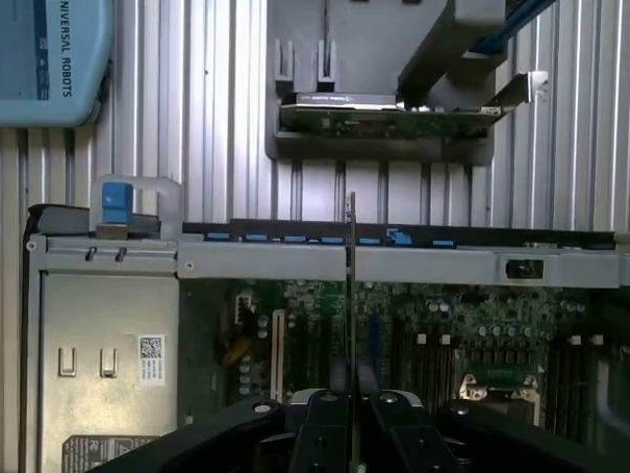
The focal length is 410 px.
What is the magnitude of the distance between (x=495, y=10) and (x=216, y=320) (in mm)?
262

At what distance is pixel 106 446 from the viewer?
19.9 centimetres

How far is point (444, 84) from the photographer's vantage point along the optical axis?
36.8cm

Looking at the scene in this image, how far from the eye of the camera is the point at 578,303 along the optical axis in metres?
0.356

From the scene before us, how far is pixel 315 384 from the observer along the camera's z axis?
13.67 inches

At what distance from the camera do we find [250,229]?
0.351m

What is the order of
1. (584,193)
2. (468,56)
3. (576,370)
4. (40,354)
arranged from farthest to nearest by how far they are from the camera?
(584,193) → (576,370) → (468,56) → (40,354)

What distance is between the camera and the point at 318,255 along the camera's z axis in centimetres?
19.8

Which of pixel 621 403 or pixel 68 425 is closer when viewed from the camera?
pixel 68 425

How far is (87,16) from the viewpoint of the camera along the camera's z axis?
32.0 centimetres

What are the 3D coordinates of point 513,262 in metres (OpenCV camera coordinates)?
(0.100, 0.013, 0.204)

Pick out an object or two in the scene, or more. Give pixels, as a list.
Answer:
- ram (349,293)

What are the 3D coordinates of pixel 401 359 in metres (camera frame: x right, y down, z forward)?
(0.074, 0.106, 0.350)

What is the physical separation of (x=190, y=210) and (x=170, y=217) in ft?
0.466

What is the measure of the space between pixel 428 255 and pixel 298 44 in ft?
0.818

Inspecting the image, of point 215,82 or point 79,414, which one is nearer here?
point 79,414

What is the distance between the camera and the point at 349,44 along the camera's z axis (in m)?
0.363

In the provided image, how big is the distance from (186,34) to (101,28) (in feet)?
0.230
